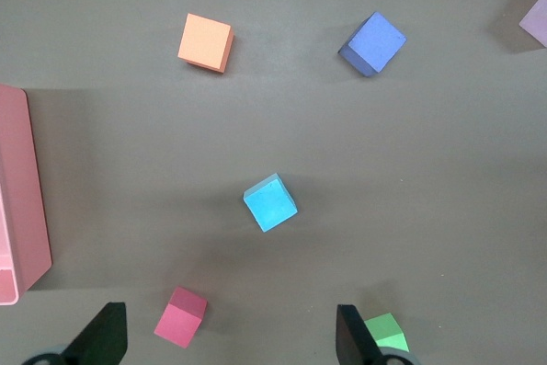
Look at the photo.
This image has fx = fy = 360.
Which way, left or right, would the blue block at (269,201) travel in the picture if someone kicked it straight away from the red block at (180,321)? right
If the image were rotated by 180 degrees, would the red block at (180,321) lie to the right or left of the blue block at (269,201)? right
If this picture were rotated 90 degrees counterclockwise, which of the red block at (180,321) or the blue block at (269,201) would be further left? the blue block
